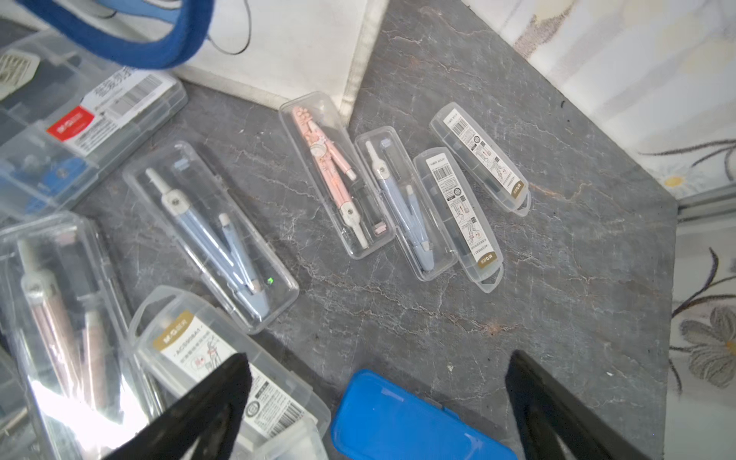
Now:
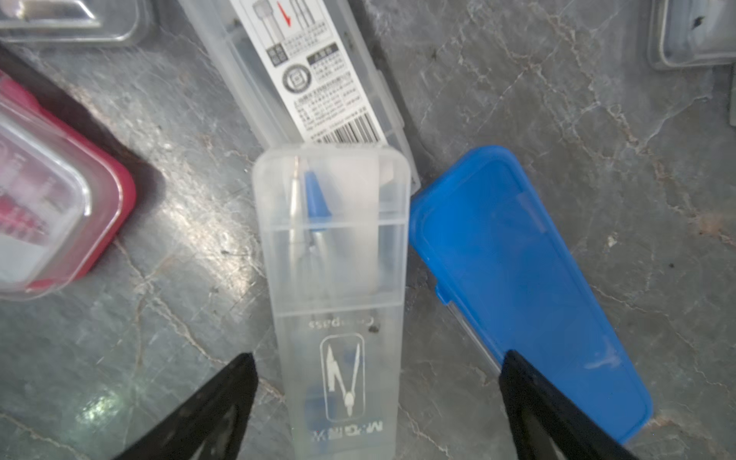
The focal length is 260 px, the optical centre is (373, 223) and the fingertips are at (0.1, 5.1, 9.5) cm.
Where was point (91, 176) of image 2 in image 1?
out of view
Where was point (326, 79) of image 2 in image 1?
[267, 400]
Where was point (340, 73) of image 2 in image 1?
[272, 393]
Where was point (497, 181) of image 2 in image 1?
[370, 387]
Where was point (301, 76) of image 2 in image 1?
[254, 406]
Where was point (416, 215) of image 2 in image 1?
[335, 433]
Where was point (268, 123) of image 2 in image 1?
[243, 439]
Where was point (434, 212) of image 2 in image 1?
[345, 425]
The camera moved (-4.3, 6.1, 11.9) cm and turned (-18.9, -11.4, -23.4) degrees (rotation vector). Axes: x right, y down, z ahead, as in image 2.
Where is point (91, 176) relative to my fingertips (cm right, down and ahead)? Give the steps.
Match in image 1: out of view, so can't triangulate
Depth ~ 8.5 cm
Right of the camera = (x - centre x) * depth / focal length = (91 - 373) * 8.5 / 260 = -9.2 cm
Down from the camera = (y - centre y) * depth / focal length = (176 - 223) * 8.5 / 260 = -1.5 cm
Offset = (right, down, depth) - fingertips = (-9.2, -1.5, 8.5) - (0.1, 5.1, 9.5) = (-9.3, -6.6, -1.0) cm
Between the fingers? no
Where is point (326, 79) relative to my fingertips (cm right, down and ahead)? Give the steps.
Match in image 1: (267, 400)
Lens distortion: small, but non-square pixels can throw off triangulation
Depth ~ 8.7 cm
Right of the camera ~ -1.6 cm
Down from the camera ~ -4.5 cm
Offset = (right, down, depth) - fingertips = (-1.6, -4.5, 8.7) - (0.1, 5.1, 9.5) = (-1.7, -9.6, -0.8) cm
Between the fingers? no
